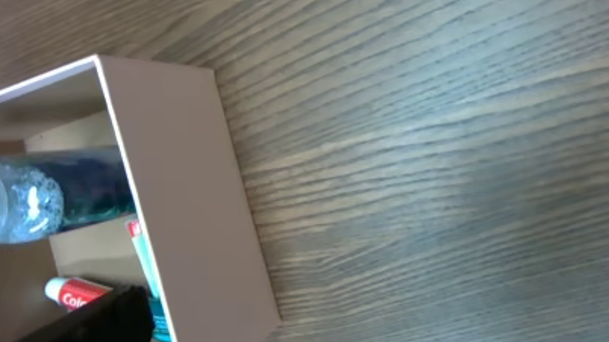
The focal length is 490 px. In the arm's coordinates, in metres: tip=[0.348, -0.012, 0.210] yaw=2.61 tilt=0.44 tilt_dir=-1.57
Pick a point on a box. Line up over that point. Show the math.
Box: at (134, 105)
Going straight down, the gripper lands at: (460, 173)
Offset right in the image ≈ -0.168 m
Offset up in the image ≈ 0.041 m
Image right, in the arm's axes = (cos(yaw), sin(yaw)) = (cos(2.61), sin(2.61)) = (-0.862, 0.507)
Image up, in the arm's axes = (-sin(yaw), cos(yaw)) = (-0.507, -0.862)
Move = offset right × image right + offset up × image up = -0.168 × (-0.862, 0.507) + 0.041 × (-0.507, -0.862) = (0.124, -0.121) m
New position = tip + move = (0.348, -0.012) + (0.124, -0.121) = (0.472, -0.133) m
Length of the move = √(0.124² + (-0.121)²) = 0.173 m
Lined up before moving (within 0.02 m)? 0.173 ≥ 0.02, so no
